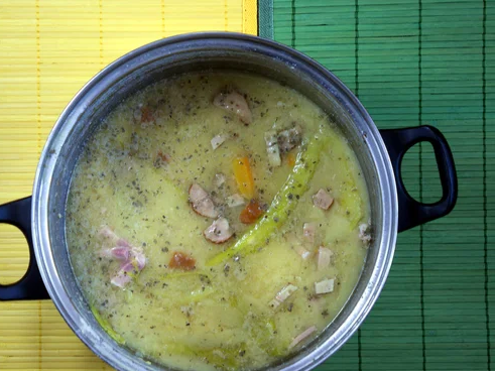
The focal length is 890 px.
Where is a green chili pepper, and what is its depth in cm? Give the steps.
Location: (277, 205)
Edges: (213, 265), (324, 140)
Apparent size = √((324 − 213)² + (265 − 140)²) = 167 px
True size ≈ 11.4 cm
Depth = focal length × true size / apparent size = 890 × 11.4 / 167 = 60.8 cm
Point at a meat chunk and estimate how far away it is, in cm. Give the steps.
Location: (122, 256)
Edges: (104, 226), (131, 279)
Apparent size = √((131 − 104)² + (279 − 226)²) = 59 px
True size ≈ 4.1 cm
Depth = focal length × true size / apparent size = 890 × 4.1 / 59 = 61.8 cm
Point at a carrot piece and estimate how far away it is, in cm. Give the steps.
Location: (243, 176)
Edges: (239, 157), (248, 198)
Apparent size = √((248 − 239)² + (198 − 157)²) = 42 px
True size ≈ 2.8 cm
Depth = focal length × true size / apparent size = 890 × 2.8 / 42 = 59.3 cm
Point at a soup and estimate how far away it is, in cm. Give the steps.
Location: (217, 223)
Edges: (96, 314), (338, 132)
Apparent size = √((338 − 96)² + (314 − 132)²) = 303 px
True size ≈ 20.6 cm
Depth = focal length × true size / apparent size = 890 × 20.6 / 303 = 60.5 cm
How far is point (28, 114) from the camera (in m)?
0.690
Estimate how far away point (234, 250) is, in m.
0.606
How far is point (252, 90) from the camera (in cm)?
62.5
